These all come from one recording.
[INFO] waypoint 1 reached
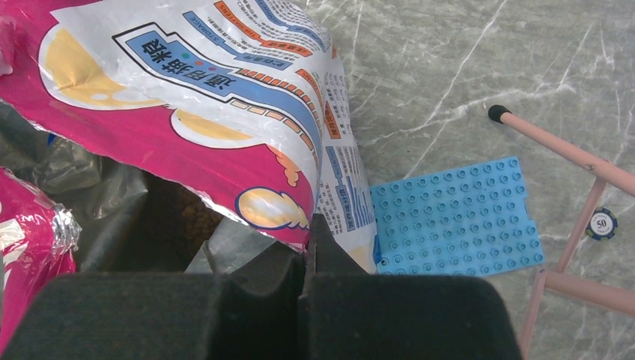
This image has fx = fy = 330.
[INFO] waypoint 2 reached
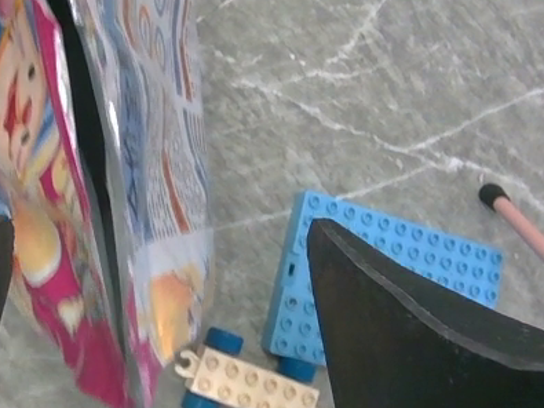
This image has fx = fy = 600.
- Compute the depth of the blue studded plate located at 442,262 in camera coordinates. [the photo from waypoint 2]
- Depth: 527mm.
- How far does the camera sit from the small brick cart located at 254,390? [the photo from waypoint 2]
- It's about 453mm away.
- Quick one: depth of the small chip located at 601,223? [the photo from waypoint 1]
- I'd estimate 392mm.
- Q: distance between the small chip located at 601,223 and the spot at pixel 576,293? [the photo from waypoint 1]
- Close to 147mm.
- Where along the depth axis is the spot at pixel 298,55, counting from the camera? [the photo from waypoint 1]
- 185mm from the camera.
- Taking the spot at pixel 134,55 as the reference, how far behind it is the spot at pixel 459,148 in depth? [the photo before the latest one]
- My estimate is 257mm.
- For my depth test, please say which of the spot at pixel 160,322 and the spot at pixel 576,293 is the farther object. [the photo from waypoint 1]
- The spot at pixel 576,293 sits farther back.
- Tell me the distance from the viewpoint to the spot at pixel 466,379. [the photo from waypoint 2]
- It's roughly 72mm from the lens.
